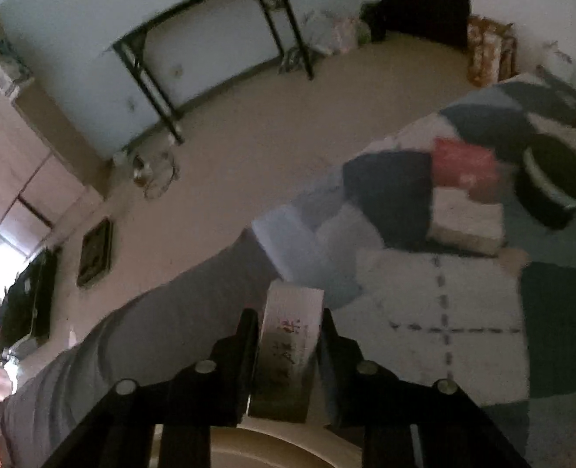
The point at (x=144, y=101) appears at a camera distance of 1453mm.
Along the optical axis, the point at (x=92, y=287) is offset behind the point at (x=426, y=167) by 763mm.
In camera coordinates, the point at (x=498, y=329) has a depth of 125mm.
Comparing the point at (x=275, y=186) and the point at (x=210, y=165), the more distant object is the point at (x=210, y=165).
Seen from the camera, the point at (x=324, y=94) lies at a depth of 1263mm.
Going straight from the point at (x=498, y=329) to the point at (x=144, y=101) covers 1944mm.
